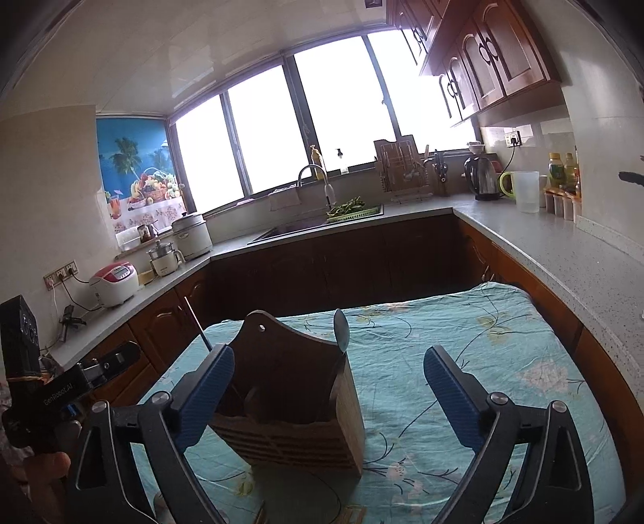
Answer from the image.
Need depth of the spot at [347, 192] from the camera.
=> Roughly 1.53 m.
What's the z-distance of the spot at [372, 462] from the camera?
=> Roughly 0.20 m.
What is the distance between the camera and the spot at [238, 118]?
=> That's 1.59 m.
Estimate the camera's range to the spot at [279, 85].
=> The camera is 1.44 m from the spot at [279, 85].
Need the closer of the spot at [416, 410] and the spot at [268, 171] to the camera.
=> The spot at [416, 410] is the nearer one.
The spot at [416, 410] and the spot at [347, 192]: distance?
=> Approximately 1.46 m.
